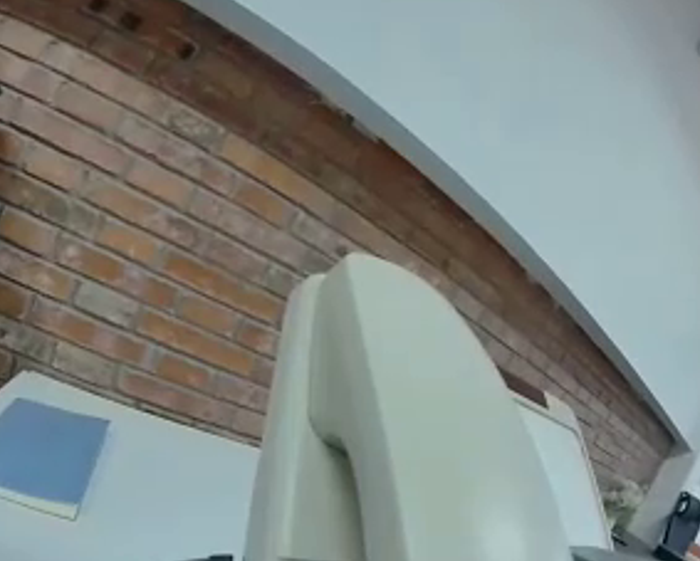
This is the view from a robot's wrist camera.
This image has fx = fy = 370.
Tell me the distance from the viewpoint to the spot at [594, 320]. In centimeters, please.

99.5cm

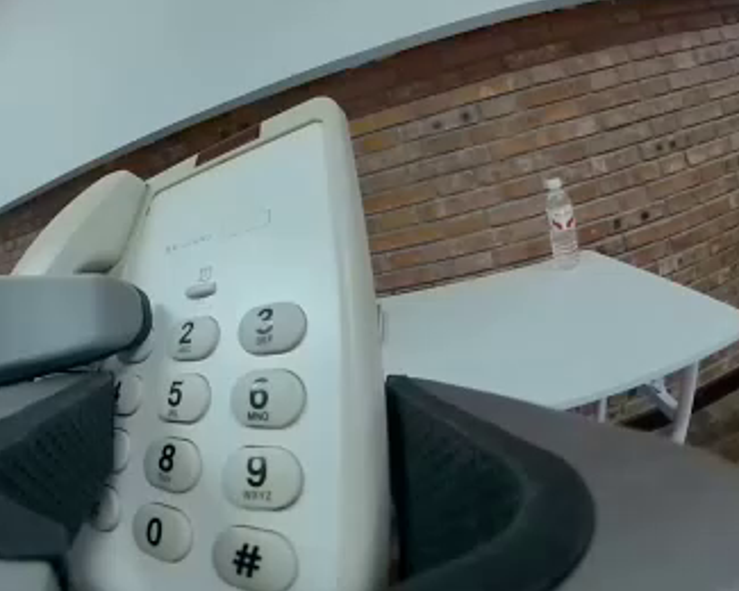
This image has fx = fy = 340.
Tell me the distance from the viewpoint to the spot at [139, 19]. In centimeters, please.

69.8cm

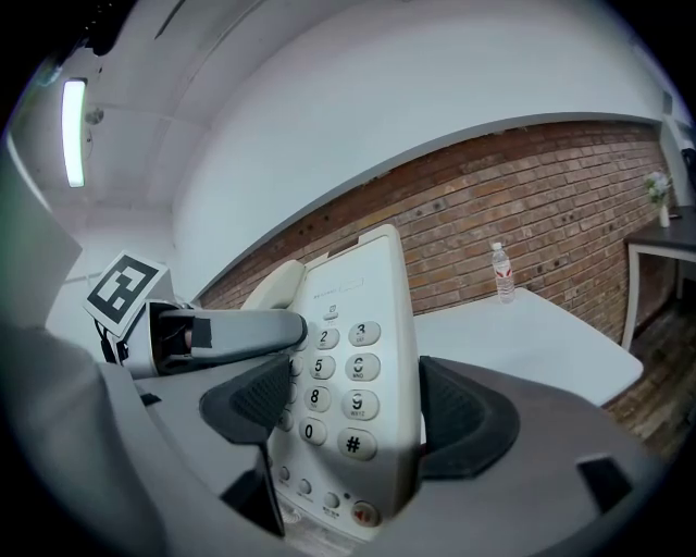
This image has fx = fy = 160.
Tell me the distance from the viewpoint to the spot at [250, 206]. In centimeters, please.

92.5cm

